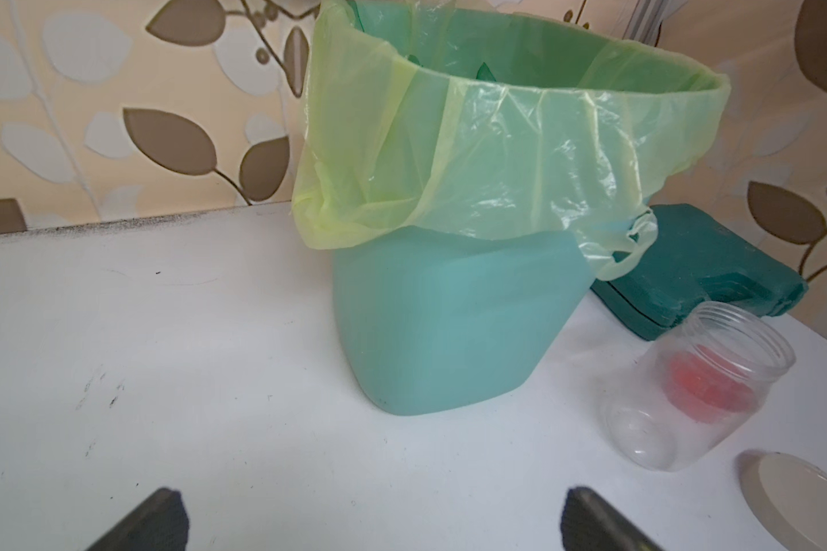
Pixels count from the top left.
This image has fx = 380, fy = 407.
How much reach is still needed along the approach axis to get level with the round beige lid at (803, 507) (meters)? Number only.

0.134

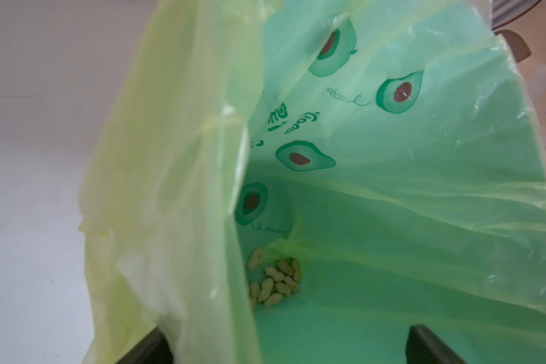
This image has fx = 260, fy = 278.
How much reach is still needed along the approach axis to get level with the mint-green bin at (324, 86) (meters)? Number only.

0.110

